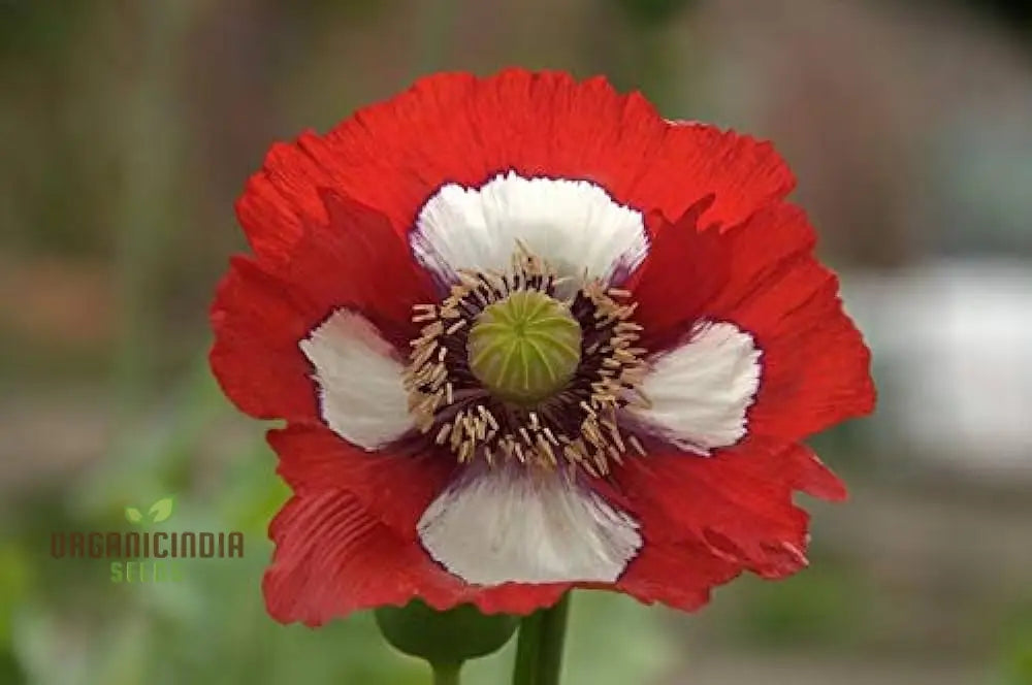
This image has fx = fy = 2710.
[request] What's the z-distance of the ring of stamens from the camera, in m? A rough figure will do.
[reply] From the lens, the ring of stamens is about 0.42 m away.
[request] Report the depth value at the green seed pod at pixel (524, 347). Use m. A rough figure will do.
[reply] The distance from the camera to the green seed pod at pixel (524, 347) is 0.41 m.
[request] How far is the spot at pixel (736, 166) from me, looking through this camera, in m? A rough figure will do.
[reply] The spot at pixel (736, 166) has a depth from the camera of 0.40 m.
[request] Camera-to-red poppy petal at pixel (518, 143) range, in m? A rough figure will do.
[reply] The picture puts the red poppy petal at pixel (518, 143) at a depth of 0.41 m.
